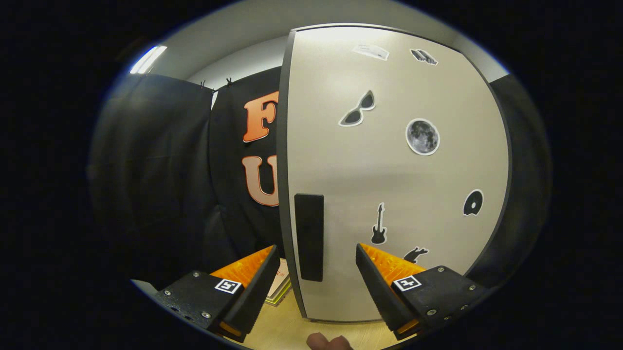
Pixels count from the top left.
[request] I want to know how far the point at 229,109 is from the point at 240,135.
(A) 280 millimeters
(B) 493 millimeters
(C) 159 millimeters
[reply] A
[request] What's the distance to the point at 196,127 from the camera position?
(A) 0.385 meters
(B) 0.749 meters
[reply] B
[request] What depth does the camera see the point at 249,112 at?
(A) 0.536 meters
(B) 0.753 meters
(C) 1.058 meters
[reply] B
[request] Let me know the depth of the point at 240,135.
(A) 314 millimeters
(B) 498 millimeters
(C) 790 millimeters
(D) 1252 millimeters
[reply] C
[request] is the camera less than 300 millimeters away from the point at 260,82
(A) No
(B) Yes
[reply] A
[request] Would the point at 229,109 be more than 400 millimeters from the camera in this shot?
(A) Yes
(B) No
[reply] A
